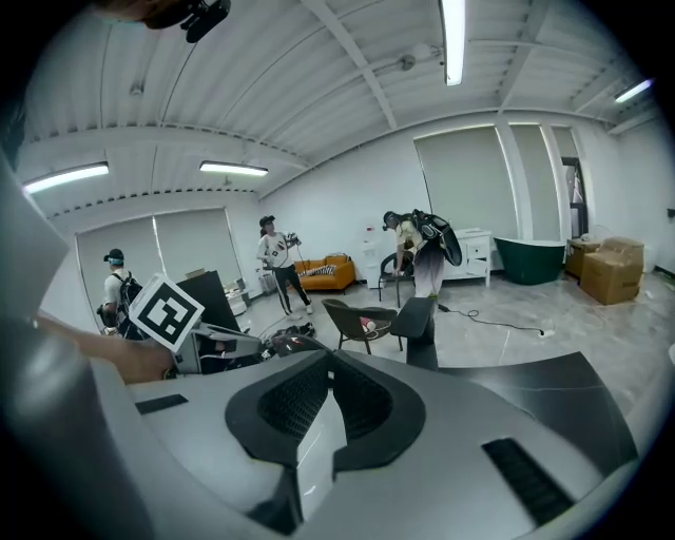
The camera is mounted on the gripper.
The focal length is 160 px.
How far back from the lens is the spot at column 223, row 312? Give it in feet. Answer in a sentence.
The camera sees the spot at column 223, row 312 at a depth of 3.7ft.
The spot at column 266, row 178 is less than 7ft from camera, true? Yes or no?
No
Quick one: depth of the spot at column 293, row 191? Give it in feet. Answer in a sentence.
In this image, the depth of the spot at column 293, row 191 is roughly 11.5ft.
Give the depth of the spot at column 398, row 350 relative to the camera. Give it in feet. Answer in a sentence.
From the viewpoint of this photo, the spot at column 398, row 350 is 4.3ft away.
